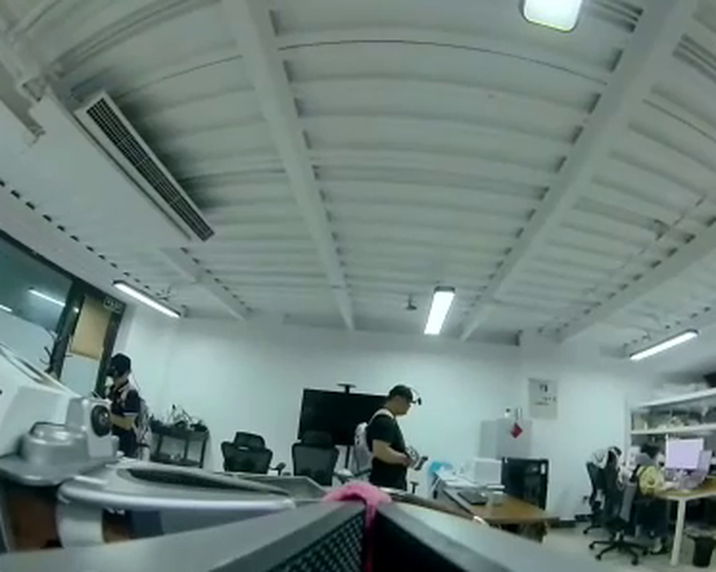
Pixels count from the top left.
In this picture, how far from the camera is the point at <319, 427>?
3302 millimeters.

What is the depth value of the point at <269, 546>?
55 millimeters.

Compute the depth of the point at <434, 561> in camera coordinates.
57 millimeters.

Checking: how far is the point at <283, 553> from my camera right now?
54 millimeters.

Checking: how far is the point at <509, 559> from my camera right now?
49 millimeters.

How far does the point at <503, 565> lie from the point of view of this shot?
47 millimeters.

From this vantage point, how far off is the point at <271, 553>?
53 millimeters.

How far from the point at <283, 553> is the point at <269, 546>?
4 millimeters.

